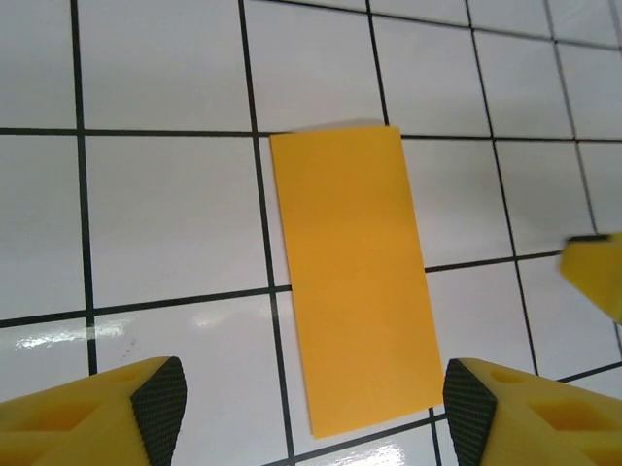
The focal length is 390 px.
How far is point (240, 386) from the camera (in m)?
0.22
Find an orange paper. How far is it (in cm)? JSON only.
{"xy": [372, 369], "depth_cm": 24.9}
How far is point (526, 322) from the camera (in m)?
0.30
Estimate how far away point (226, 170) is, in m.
0.24
